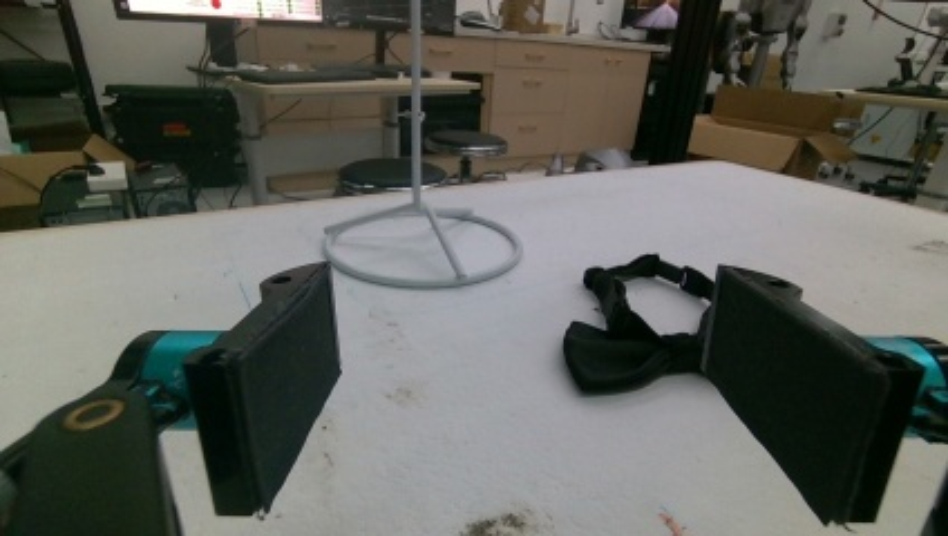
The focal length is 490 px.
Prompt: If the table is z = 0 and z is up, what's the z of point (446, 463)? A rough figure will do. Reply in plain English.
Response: Measured up from the table, point (446, 463) is at 0.00 m.

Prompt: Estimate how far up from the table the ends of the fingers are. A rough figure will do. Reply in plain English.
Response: The tool tip's height over the table is 0.08 m.

